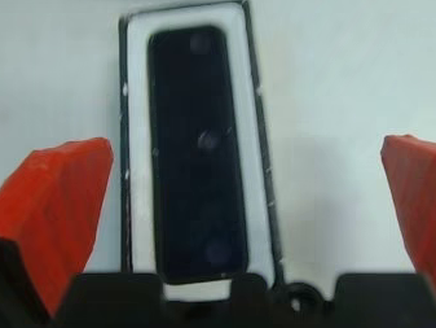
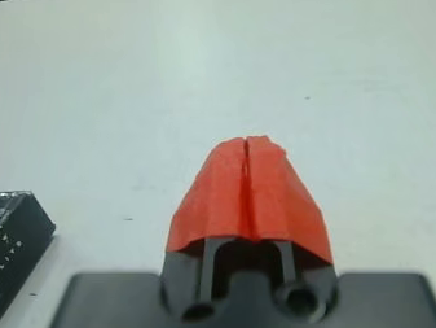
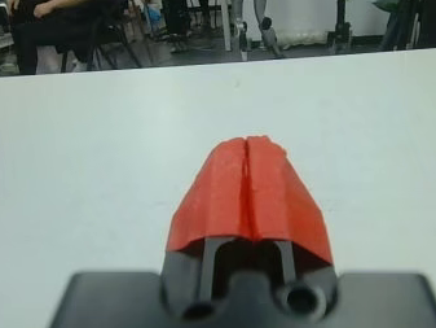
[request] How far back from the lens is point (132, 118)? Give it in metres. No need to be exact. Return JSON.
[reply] {"result_m": 0.46}
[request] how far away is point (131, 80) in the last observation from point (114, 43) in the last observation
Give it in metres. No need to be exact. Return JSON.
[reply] {"result_m": 2.06}
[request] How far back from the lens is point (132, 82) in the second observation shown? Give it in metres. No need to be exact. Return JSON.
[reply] {"result_m": 0.33}
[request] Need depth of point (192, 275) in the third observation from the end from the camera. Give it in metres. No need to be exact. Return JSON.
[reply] {"result_m": 0.11}
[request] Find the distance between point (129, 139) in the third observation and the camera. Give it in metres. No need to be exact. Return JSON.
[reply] {"result_m": 0.41}
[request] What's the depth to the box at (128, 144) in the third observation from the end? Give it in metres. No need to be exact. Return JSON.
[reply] {"result_m": 0.13}
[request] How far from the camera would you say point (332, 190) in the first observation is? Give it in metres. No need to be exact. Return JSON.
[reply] {"result_m": 0.14}
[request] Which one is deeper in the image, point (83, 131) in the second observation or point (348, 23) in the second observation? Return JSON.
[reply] {"result": "point (348, 23) in the second observation"}
